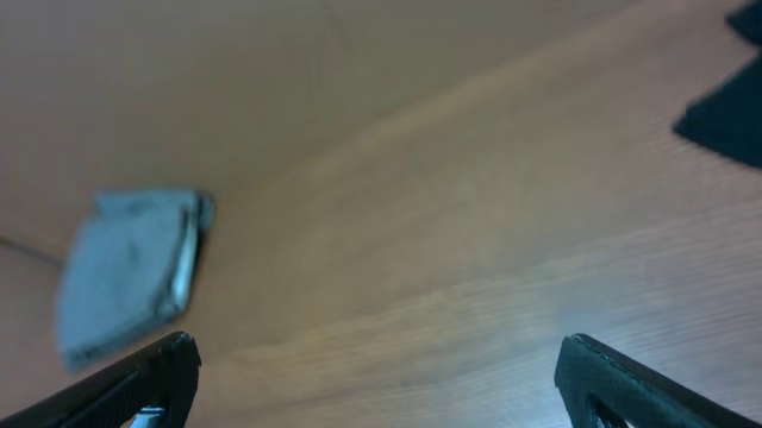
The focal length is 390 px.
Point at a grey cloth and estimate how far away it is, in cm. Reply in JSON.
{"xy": [125, 285], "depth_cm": 64.3}
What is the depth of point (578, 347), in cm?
8.7
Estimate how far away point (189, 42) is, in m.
0.57
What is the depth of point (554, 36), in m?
0.59
